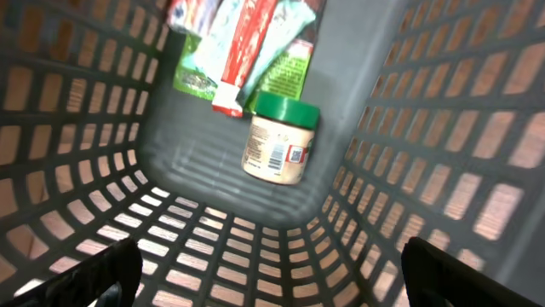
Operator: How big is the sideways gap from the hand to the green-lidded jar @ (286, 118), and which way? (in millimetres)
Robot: 13 mm to the right
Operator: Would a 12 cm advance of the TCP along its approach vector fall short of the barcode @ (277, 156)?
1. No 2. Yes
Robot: 2
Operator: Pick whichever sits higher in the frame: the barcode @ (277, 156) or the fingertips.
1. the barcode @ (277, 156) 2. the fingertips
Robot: 1
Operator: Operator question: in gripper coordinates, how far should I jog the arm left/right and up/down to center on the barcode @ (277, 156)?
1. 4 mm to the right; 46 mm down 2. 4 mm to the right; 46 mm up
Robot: 1
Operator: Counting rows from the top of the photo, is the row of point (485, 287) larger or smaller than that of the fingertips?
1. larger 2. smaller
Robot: 1
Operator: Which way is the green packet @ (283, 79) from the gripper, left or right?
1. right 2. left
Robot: 1
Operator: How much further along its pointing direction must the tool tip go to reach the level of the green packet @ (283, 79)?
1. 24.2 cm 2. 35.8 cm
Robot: 1
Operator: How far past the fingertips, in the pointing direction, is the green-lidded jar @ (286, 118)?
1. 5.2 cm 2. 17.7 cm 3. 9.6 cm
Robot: 2
